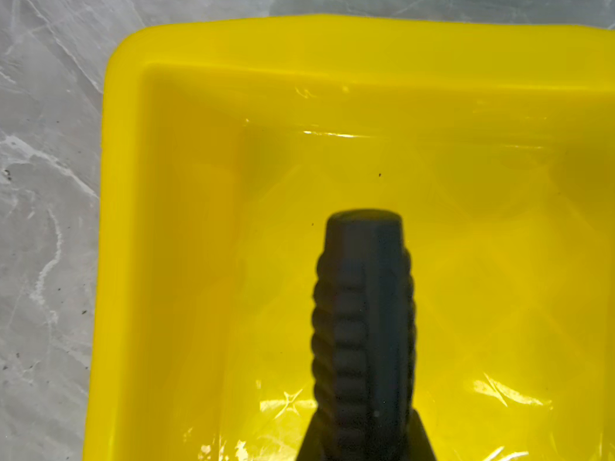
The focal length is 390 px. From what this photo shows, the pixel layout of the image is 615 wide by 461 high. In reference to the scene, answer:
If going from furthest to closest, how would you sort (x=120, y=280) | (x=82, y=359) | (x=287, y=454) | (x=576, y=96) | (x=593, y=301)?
(x=82, y=359)
(x=287, y=454)
(x=593, y=301)
(x=120, y=280)
(x=576, y=96)

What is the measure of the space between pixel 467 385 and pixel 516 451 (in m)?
0.032

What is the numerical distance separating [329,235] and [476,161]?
0.354 feet

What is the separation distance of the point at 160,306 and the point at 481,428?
13.2 centimetres

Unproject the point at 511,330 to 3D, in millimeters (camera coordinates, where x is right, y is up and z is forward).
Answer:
(85, -39, 153)

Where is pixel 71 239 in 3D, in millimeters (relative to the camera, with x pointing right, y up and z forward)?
(-107, -3, 205)

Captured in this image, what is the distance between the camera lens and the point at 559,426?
150 millimetres

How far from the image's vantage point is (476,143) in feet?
0.499

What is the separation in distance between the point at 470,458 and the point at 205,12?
0.216 meters

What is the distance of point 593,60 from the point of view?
8.4 centimetres

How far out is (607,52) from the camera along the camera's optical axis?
0.083m

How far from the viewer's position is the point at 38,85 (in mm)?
207

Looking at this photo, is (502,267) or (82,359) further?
(82,359)

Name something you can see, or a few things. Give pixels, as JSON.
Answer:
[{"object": "screwdriver", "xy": [363, 291]}]

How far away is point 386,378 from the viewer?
0.214ft

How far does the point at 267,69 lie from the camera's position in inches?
4.04

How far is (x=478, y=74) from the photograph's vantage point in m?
0.090

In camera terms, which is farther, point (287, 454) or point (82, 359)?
point (82, 359)
